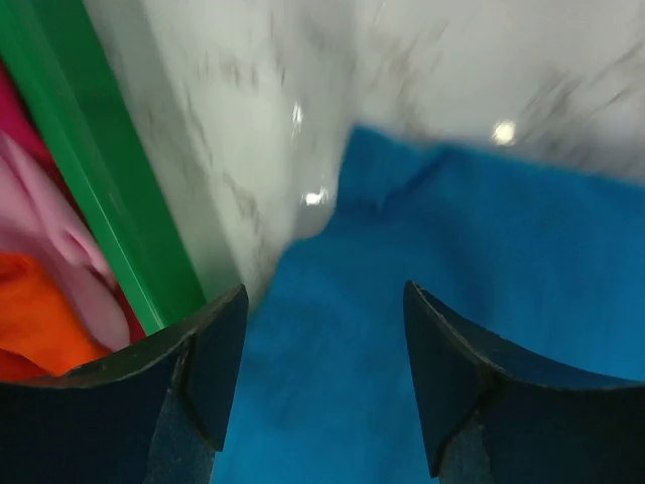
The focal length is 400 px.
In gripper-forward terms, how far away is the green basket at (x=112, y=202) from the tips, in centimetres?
About 3 cm.
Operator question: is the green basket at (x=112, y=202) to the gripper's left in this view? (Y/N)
Y
